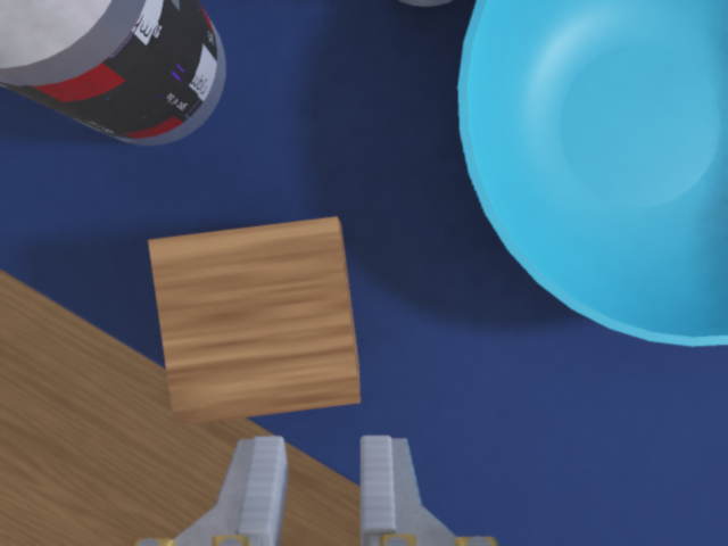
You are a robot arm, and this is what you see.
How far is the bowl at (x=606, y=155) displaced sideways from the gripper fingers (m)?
right: 0.107 m
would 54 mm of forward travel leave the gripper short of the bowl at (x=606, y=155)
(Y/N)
Y
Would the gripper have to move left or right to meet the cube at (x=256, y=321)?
left
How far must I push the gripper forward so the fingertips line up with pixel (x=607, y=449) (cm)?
approx. 6.8 cm
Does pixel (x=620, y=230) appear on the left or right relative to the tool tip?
right
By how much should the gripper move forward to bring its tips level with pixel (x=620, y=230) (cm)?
approx. 11.4 cm
